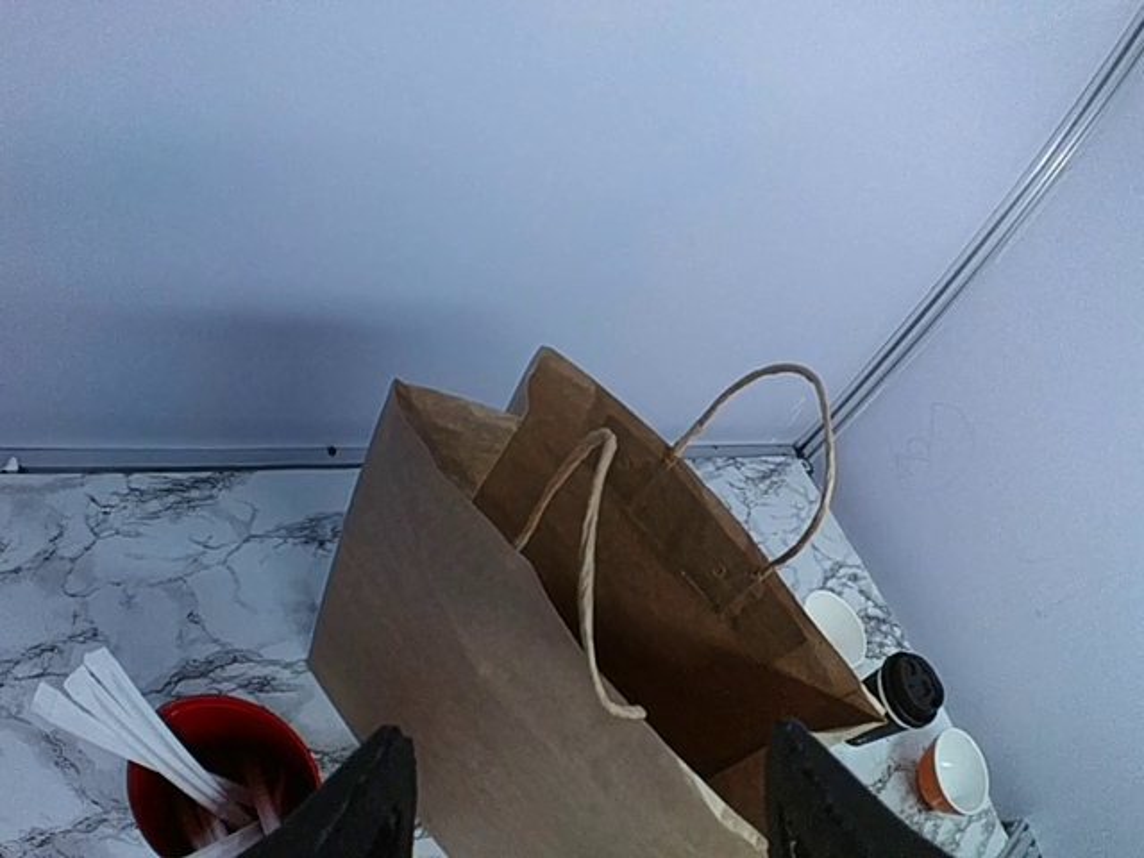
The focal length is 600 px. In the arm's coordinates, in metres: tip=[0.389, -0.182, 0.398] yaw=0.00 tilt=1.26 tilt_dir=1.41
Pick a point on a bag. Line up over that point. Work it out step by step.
Bag: pixel (478, 546)
Where the gripper would land: below the image
Offset right in the image ≈ -0.001 m
Offset up in the image ≈ 0.104 m
Image right, in the arm's axes = (cos(yaw), sin(yaw)) = (cos(0.00), sin(0.00)) = (1.000, 0.000)
Image up, in the arm's axes = (-sin(yaw), cos(yaw)) = (0.000, 1.000)
Move = offset right × image right + offset up × image up = -0.001 × (1.000, 0.000) + 0.104 × (0.000, 1.000) = (-0.001, 0.104) m
Goal = tip + move = (0.389, -0.182) + (-0.001, 0.104) = (0.388, -0.078) m
Distance to move = √((-0.001)² + 0.104²) = 0.104 m
Lined up before the move (within 0.02 m)? 0.104 ≥ 0.02, so no
